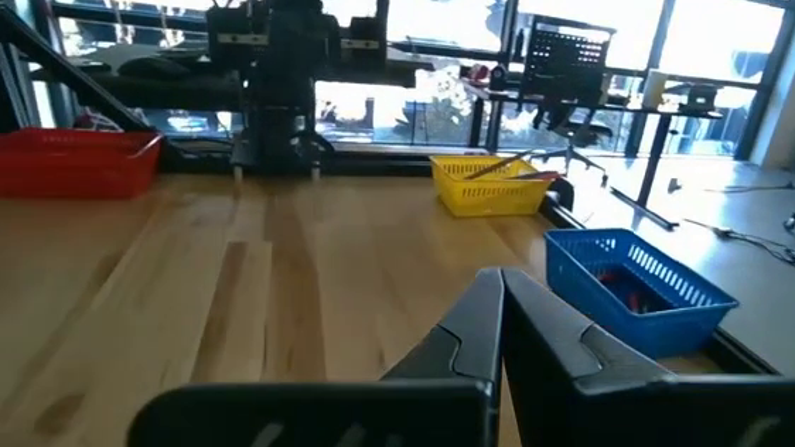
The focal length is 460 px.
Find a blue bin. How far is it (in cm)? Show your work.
Pixel: (668, 333)
Edge pixels: (546, 234), (708, 338)
Apparent size = √((708 − 546)² + (338 − 234)²) = 193 px
Physical size ≈ 16.5 cm
Depth = focal length × physical size / apparent size = 460 × 16.5 / 193 = 39.3 cm
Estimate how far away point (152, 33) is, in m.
3.137
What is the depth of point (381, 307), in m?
0.405
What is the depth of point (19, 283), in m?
0.368
